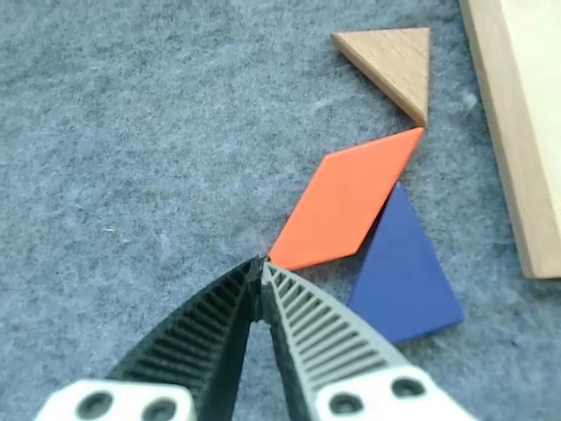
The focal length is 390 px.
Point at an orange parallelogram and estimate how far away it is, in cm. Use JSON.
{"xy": [345, 200], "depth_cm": 13.2}
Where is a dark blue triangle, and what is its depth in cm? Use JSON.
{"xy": [401, 264], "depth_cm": 12.6}
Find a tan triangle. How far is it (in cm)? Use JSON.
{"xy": [391, 55], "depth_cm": 13.7}
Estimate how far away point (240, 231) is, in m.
0.147
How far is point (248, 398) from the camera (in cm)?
13.8
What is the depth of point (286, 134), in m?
0.150
